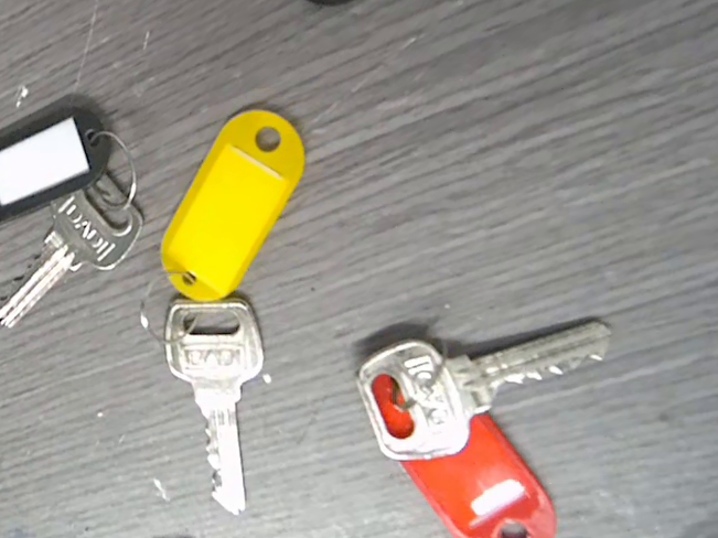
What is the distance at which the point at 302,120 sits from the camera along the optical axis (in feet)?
0.618

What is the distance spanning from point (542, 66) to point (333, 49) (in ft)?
0.145

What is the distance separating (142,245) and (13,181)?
0.040 metres

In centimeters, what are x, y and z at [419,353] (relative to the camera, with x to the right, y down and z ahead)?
(1.1, 1.8, 19.5)

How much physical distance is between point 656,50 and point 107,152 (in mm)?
124

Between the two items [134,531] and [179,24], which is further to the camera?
[134,531]

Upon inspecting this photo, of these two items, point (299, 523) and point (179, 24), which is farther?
point (299, 523)

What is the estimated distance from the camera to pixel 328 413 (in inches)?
8.00

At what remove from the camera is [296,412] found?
204mm

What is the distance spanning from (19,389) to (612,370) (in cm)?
14.9

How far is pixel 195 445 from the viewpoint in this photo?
0.679ft

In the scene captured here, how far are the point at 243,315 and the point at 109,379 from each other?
0.043 m

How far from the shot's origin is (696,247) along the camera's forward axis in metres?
0.191

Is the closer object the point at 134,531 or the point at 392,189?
the point at 392,189

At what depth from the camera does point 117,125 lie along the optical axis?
0.190m

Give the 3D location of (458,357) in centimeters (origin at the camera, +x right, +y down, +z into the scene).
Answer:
(1.9, 1.8, 19.4)

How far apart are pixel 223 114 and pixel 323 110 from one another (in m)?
0.025

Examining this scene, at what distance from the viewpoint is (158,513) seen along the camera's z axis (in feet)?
0.694

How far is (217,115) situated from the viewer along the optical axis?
0.189 m

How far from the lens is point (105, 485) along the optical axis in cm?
21.1

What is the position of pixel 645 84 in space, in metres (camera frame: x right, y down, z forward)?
(0.056, -0.038, 0.185)
